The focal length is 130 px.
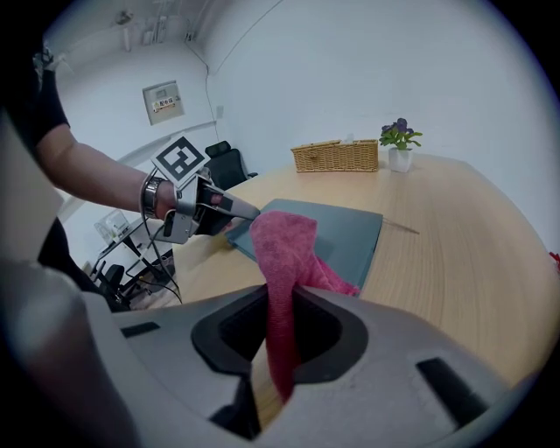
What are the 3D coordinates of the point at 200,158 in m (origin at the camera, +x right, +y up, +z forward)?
(-0.117, 0.090, 0.165)

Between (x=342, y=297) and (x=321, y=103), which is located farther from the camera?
(x=321, y=103)

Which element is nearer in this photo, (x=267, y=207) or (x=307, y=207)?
(x=307, y=207)

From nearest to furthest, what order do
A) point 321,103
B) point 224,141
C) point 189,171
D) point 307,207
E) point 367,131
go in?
point 189,171 → point 307,207 → point 367,131 → point 321,103 → point 224,141

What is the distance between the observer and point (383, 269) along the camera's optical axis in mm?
115

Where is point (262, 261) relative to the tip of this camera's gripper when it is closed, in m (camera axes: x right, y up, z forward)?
(-0.009, 0.018, 0.001)

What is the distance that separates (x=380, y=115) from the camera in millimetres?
540

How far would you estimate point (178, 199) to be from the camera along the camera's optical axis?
0.15 meters

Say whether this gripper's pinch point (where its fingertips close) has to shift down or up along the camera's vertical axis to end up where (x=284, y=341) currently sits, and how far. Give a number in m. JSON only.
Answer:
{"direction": "down", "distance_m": 0.045}

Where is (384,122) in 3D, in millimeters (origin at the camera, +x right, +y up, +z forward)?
(616, 583, 547)

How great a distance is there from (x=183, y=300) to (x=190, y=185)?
0.16 metres

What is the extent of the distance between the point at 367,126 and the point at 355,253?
3.041 feet

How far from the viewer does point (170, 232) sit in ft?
0.55

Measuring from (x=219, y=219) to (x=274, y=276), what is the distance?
165 mm

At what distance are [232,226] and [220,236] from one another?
37 millimetres

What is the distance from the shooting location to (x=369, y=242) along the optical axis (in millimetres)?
137

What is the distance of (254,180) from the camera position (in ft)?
2.02

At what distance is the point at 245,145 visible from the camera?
1609mm

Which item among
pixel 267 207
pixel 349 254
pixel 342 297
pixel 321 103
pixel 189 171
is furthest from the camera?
pixel 321 103

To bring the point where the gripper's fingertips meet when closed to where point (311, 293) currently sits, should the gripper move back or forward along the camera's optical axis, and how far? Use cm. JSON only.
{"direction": "back", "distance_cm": 2.3}

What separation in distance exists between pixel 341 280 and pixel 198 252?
250mm

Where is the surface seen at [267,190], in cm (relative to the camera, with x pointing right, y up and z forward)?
(-4.5, 9.9, 43.0)

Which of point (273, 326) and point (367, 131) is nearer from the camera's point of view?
point (273, 326)

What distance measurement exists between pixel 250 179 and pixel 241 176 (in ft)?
4.45

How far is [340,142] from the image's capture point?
0.39m

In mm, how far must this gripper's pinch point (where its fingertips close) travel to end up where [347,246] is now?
97

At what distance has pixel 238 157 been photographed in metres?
1.79
